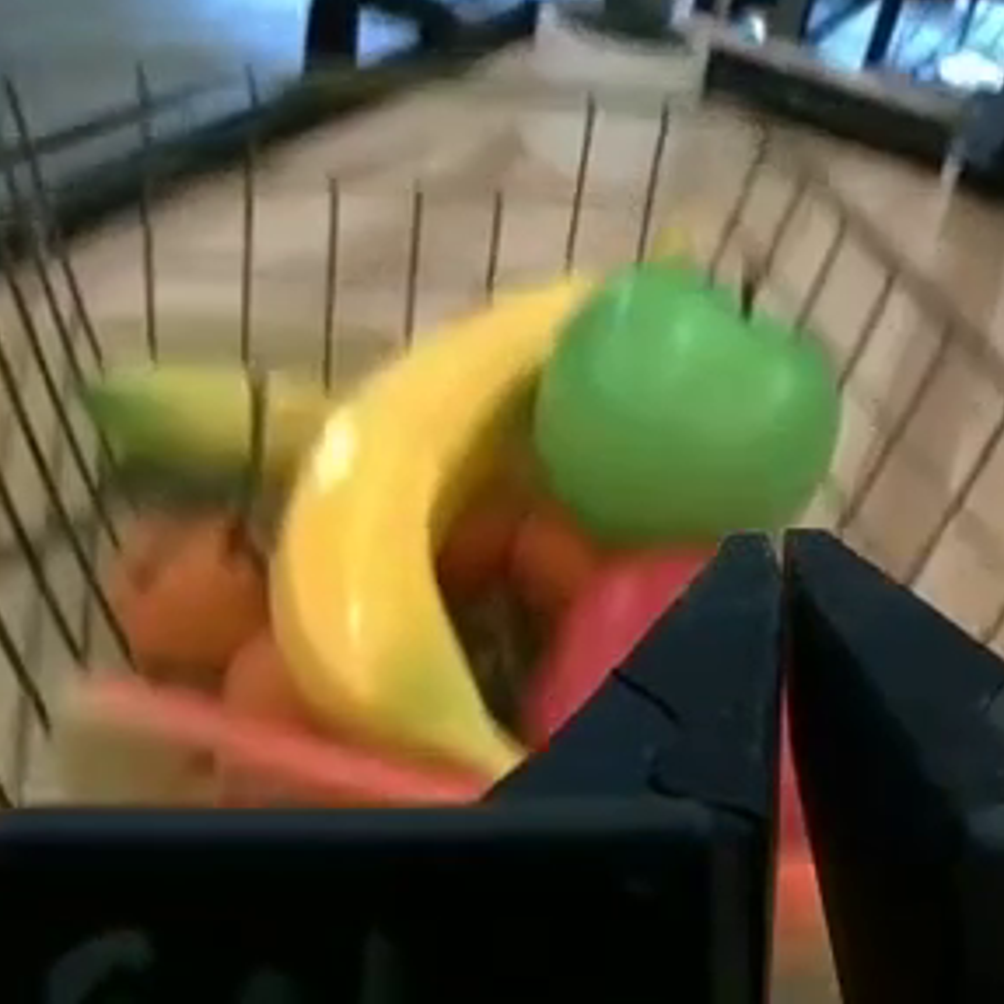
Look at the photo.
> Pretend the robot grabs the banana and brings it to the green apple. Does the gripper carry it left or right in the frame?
right
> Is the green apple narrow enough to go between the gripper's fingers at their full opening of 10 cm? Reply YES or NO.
YES
